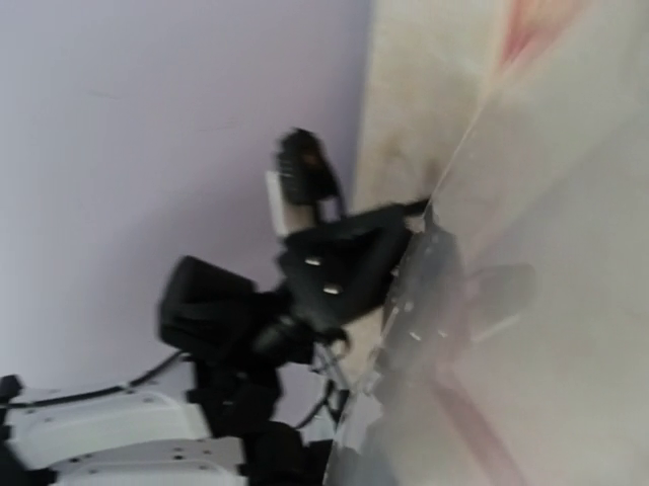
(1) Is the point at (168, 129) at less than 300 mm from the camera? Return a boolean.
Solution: False
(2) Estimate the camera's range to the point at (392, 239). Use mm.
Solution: 299 mm or so.
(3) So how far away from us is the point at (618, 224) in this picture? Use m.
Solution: Maybe 0.24 m.
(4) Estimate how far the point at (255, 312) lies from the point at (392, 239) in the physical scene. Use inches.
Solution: Estimated: 6 in.
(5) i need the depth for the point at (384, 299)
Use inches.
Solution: Depth: 14 in.
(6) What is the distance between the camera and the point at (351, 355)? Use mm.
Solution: Roughly 635 mm.
